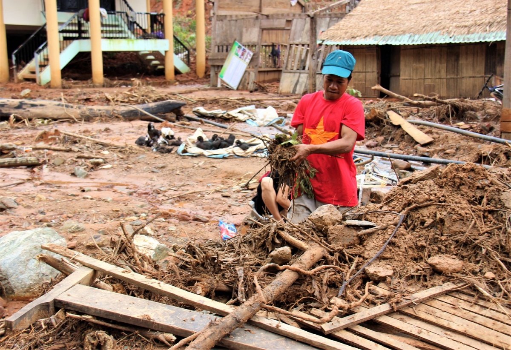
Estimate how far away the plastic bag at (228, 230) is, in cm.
491.4
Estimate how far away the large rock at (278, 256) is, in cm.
294.7
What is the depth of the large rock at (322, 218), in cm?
324.6
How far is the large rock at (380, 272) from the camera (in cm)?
288.5
